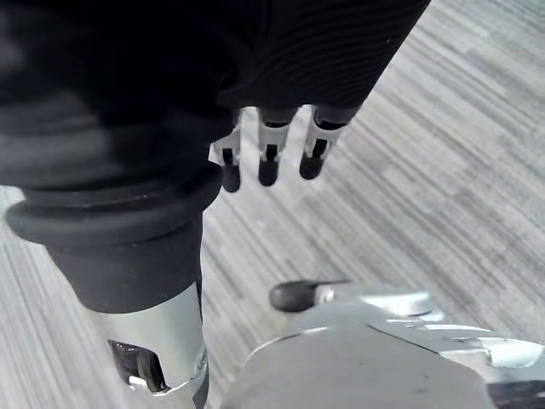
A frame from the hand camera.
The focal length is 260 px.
In terms of distance to the camera, between the surface at (x=261, y=19) and the surface at (x=285, y=248) the larger belongs to the surface at (x=285, y=248).
The depth of the surface at (x=389, y=167) is 547 millimetres.
By my estimate, the floor located at (x=426, y=171) is 529 millimetres from the camera.
The surface at (x=501, y=95) lies at roughly 536 millimetres from the camera.
The distance from the camera to the surface at (x=397, y=20) is 57 millimetres.
